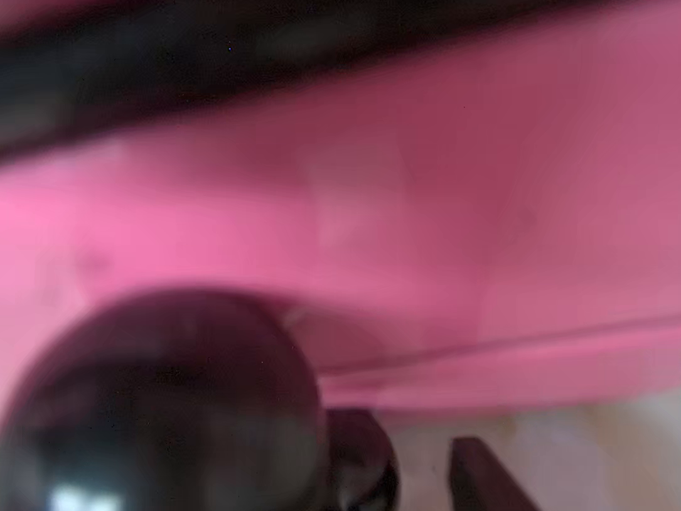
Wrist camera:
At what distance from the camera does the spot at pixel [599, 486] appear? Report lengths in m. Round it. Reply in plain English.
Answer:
The camera depth at the spot at pixel [599, 486] is 0.11 m.
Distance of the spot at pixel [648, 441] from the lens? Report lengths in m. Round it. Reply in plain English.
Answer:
The spot at pixel [648, 441] has a depth from the camera of 0.11 m.
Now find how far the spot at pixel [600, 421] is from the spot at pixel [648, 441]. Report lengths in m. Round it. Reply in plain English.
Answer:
The spot at pixel [600, 421] lies at a distance from the spot at pixel [648, 441] of about 0.01 m.
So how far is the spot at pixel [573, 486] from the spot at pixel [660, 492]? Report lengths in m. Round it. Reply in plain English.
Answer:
As the crow flies, the spot at pixel [573, 486] to the spot at pixel [660, 492] is 0.02 m.
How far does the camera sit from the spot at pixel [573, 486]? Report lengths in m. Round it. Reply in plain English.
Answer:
Along the camera's viewing axis, the spot at pixel [573, 486] is 0.11 m out.
